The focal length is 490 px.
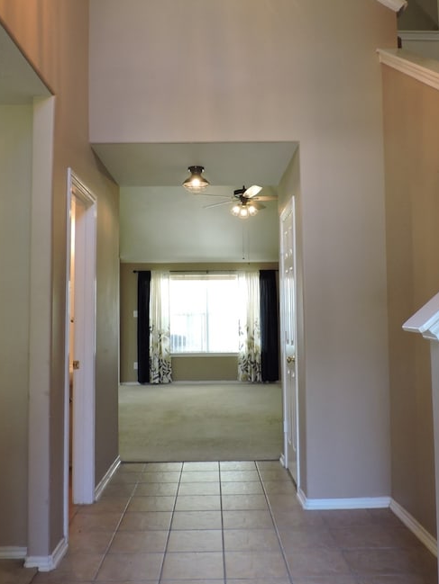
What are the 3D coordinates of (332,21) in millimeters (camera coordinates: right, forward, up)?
(753, 3189, 1815)

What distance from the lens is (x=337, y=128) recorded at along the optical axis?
3.18 metres

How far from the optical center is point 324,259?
3.16m

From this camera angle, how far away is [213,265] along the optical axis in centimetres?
953

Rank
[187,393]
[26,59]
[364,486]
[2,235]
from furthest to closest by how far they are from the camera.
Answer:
[187,393], [364,486], [2,235], [26,59]

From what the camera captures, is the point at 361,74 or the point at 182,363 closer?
the point at 361,74

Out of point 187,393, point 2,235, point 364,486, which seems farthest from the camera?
point 187,393

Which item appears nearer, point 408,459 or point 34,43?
point 34,43

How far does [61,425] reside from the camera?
2639 millimetres

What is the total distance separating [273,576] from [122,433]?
3.33 metres

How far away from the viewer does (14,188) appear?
8.35 ft

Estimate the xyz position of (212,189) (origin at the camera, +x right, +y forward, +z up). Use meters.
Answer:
(-0.11, 7.09, 1.50)

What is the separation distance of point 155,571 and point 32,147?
2198 millimetres

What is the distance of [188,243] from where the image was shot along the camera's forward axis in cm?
866

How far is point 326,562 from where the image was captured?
2.49m

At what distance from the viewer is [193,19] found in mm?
3176

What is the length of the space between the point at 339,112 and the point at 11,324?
2399mm

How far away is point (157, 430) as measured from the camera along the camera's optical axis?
18.1ft

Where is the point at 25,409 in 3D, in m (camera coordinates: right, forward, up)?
(-0.99, 2.54, -0.60)

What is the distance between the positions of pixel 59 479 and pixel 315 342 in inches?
65.7

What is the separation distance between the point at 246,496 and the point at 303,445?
55 centimetres

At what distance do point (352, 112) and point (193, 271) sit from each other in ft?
21.5

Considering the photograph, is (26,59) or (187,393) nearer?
(26,59)
